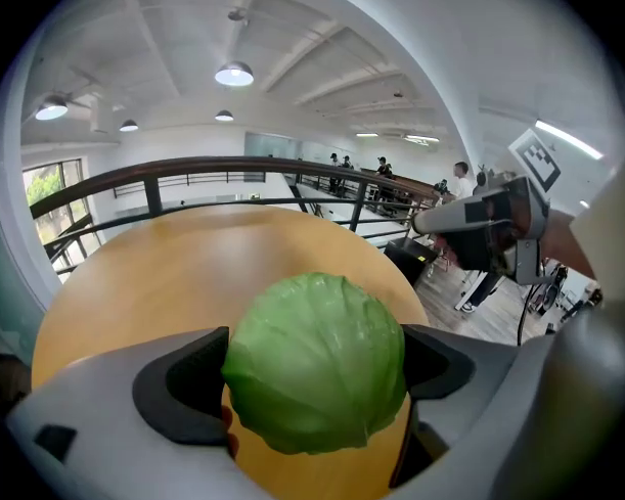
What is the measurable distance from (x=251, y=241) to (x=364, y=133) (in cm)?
828.5

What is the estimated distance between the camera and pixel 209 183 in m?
5.135

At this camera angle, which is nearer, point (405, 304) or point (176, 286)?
point (176, 286)

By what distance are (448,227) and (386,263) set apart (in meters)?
0.322

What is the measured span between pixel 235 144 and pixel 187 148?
6.233ft

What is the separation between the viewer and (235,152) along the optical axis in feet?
17.511

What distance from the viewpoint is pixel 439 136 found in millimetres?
3678

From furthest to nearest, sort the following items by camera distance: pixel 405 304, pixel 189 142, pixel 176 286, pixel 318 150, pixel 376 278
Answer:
pixel 318 150, pixel 189 142, pixel 376 278, pixel 405 304, pixel 176 286

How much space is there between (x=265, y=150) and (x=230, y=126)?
1.784m

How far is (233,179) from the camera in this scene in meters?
5.701

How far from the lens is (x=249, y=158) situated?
0.650m

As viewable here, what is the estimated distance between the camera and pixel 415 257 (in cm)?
110.7

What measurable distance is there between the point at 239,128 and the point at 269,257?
7275 millimetres

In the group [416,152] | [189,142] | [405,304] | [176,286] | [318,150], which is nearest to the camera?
[176,286]

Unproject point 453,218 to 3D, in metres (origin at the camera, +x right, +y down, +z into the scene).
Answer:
(0.133, -0.030, 0.114)

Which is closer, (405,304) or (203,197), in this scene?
(405,304)

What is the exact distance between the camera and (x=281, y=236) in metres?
0.470

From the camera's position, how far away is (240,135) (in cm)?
509.1

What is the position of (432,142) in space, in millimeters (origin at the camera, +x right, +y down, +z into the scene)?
(4719, -4260, 4418)

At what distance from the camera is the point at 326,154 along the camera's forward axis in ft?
23.149

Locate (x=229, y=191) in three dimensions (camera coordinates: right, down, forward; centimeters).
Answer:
(-342.7, -241.8, 571.8)

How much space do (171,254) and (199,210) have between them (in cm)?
37.0
